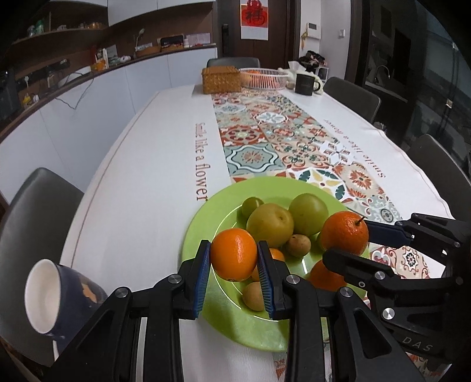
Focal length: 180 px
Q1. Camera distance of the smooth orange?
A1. 98 millimeters

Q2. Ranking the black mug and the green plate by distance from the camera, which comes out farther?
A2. The black mug

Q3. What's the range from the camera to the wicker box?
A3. 600 millimeters

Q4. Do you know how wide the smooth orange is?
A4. 28 millimeters

